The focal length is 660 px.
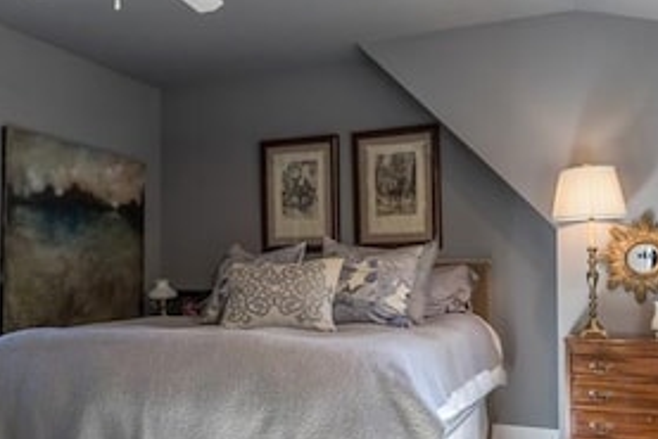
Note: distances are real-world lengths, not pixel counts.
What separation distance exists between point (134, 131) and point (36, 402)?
2.71 meters

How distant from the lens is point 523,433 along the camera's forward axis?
3.76m

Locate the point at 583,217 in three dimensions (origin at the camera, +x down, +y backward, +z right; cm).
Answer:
(0, -320, 123)

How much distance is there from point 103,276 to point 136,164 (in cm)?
86

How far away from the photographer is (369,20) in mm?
3787

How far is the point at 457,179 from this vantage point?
4.11 m

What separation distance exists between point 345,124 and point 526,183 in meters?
1.35

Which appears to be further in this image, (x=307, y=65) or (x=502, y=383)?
(x=307, y=65)

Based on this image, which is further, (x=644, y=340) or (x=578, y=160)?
(x=578, y=160)

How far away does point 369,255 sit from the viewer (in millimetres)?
3703

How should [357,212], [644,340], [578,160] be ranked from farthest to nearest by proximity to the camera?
[357,212] > [578,160] > [644,340]

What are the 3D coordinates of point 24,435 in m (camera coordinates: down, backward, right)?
(0.85, -2.51, -1.18)

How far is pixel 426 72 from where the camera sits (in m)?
3.97

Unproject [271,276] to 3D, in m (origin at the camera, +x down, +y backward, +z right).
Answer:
(0.30, -3.31, -0.28)

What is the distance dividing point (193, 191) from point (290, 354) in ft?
9.51

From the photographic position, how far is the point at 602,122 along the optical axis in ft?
11.5

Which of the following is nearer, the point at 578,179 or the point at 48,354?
the point at 48,354

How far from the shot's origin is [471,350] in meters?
3.10

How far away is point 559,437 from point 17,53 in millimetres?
3792

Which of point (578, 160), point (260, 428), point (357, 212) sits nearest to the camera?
point (260, 428)

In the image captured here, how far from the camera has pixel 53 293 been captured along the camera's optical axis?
13.3 ft

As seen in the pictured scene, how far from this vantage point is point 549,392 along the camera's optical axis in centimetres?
373

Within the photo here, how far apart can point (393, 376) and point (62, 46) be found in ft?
10.6
